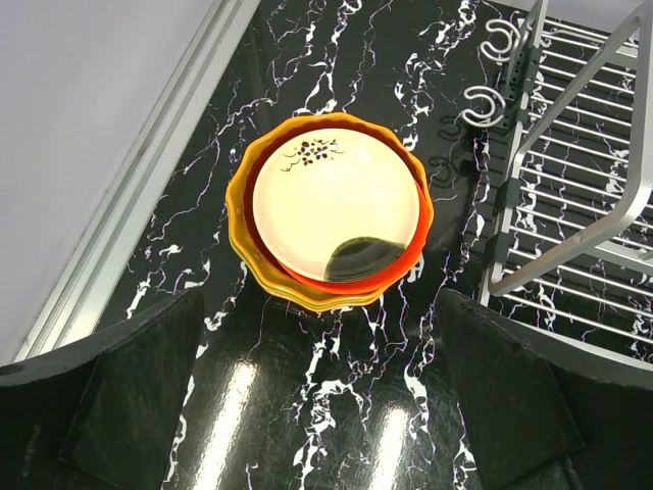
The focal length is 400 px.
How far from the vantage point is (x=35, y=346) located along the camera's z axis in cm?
41.8

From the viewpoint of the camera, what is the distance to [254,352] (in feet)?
1.276

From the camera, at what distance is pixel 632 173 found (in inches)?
7.40

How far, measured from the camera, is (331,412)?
1.226 ft

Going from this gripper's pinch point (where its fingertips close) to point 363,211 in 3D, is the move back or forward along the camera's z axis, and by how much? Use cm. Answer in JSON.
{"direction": "forward", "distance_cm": 22.1}

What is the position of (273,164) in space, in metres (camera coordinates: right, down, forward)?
(-0.051, -0.079, 0.374)

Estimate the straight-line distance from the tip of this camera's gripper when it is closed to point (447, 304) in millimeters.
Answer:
45

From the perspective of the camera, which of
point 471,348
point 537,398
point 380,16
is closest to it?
point 537,398

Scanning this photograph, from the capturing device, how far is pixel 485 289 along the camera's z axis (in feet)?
1.130

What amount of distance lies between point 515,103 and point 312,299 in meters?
0.305

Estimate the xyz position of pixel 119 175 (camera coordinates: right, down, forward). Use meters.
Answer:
(-0.251, -0.089, 0.477)

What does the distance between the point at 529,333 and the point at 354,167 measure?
0.302 m

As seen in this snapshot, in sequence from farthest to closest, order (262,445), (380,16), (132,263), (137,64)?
(380,16)
(137,64)
(132,263)
(262,445)

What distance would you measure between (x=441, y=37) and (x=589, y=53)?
7.75 inches

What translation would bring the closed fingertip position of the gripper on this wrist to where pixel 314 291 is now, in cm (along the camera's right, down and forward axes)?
(-1.0, 1.9, 21.1)

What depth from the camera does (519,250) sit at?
1.418 ft

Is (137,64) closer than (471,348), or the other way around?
(471,348)

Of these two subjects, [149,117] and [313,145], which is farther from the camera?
[149,117]

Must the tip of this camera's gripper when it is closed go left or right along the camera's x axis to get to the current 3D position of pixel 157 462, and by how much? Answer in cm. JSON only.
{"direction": "left", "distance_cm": 4.4}

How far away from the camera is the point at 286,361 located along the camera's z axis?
1.270 ft

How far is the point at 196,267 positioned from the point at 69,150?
0.584ft

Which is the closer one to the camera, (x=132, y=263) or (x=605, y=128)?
(x=132, y=263)

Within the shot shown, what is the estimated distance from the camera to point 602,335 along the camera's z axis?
15.97 inches

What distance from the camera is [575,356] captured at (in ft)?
0.273

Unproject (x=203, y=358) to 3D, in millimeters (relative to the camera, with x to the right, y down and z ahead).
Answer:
(-121, 107, 385)

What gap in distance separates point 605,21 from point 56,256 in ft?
2.441

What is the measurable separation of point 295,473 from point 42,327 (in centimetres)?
30.9
